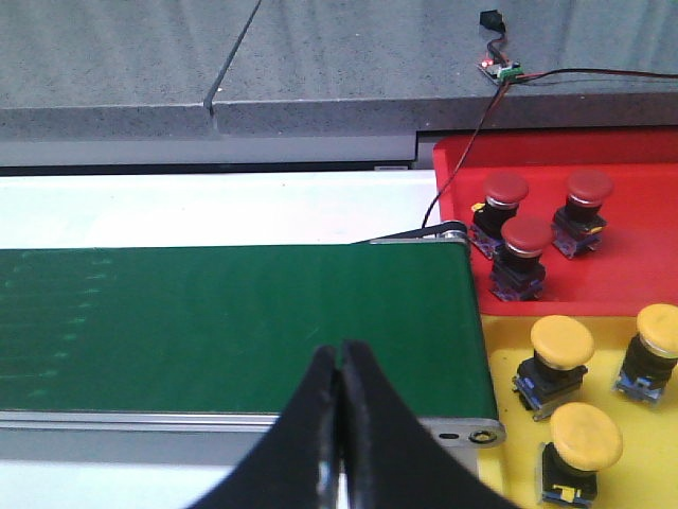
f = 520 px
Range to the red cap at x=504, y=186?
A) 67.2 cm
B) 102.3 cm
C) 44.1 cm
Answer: C
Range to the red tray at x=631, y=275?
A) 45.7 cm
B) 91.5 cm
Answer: A
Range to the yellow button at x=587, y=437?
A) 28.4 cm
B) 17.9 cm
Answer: A
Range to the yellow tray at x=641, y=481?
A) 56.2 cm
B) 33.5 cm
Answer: B
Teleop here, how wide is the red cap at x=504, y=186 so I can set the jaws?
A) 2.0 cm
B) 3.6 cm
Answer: B
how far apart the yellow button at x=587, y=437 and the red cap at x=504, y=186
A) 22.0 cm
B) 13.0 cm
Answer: A
